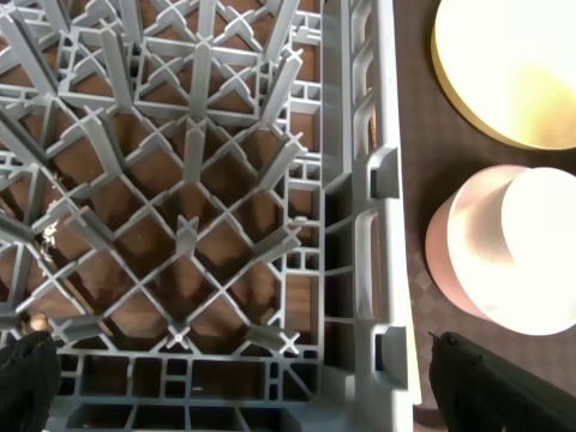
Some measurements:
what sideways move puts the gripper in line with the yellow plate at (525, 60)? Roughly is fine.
Right 26 cm

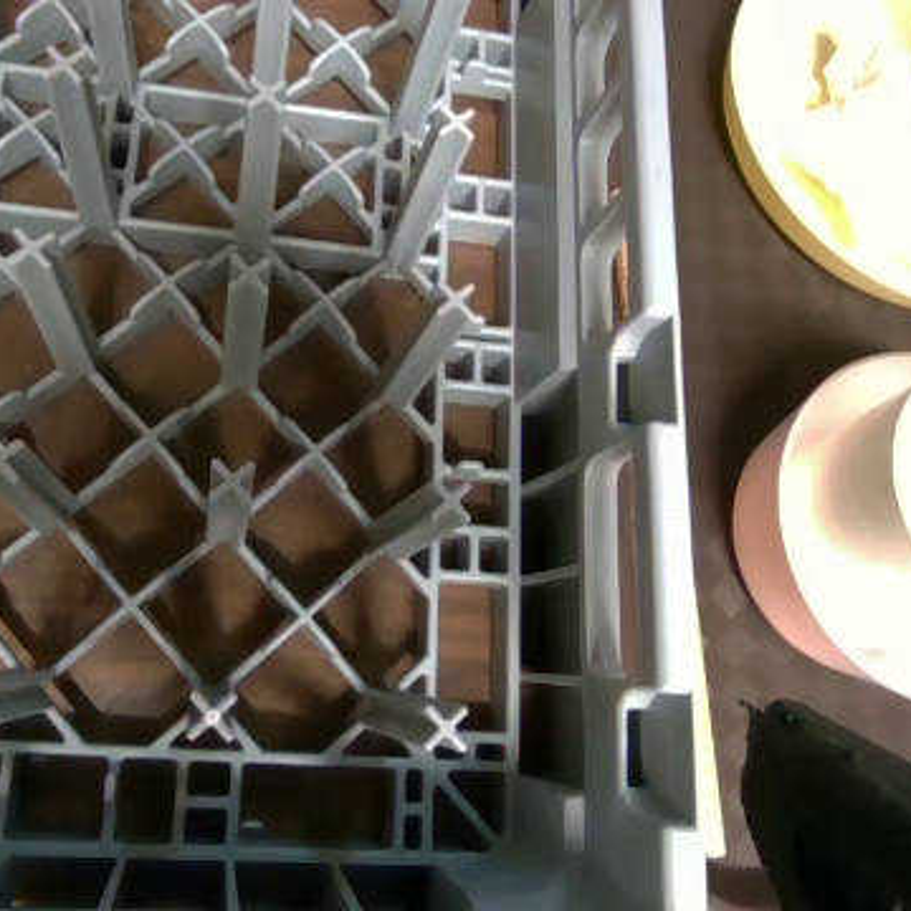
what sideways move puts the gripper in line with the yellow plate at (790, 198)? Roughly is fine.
Right 18 cm

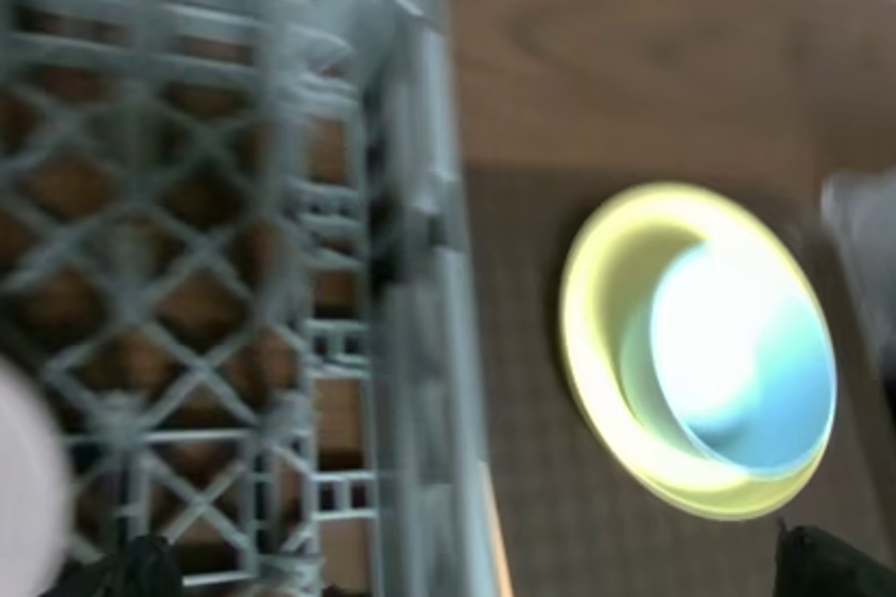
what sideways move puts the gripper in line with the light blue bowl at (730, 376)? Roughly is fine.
Right 15 cm

